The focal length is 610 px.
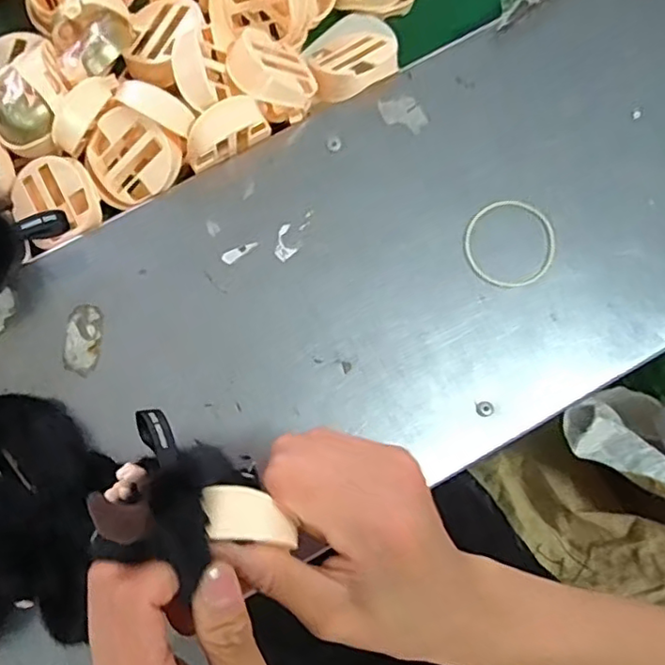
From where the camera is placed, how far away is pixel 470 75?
0.439 metres

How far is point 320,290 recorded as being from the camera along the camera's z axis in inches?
15.11

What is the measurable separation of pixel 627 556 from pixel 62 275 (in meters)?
0.627

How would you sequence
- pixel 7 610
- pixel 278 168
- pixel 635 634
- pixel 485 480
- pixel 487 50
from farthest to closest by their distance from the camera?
pixel 485 480 > pixel 487 50 > pixel 278 168 > pixel 635 634 > pixel 7 610

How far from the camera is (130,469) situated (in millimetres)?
250

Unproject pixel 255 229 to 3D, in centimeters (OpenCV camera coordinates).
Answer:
(-5.1, -6.3, 38.6)

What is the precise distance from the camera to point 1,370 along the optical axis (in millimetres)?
332

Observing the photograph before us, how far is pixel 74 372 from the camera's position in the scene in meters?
0.338

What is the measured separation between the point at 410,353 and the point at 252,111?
176mm

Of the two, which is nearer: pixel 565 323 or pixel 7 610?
pixel 7 610

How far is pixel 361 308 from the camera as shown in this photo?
0.386m

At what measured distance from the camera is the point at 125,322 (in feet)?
1.161

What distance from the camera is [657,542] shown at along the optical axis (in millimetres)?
677

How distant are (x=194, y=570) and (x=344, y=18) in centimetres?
39.8

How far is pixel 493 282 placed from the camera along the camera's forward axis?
0.406 metres

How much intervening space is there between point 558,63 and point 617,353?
0.641 feet

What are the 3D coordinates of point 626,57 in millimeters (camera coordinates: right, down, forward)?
(182, -174, 463)

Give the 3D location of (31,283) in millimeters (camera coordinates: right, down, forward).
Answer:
(-187, -31, 353)

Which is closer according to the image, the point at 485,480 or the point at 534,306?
the point at 534,306

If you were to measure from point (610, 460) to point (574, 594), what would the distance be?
1.439ft

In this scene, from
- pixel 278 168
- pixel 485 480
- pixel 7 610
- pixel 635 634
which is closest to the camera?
pixel 7 610

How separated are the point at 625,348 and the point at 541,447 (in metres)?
0.405

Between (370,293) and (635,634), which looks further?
(370,293)
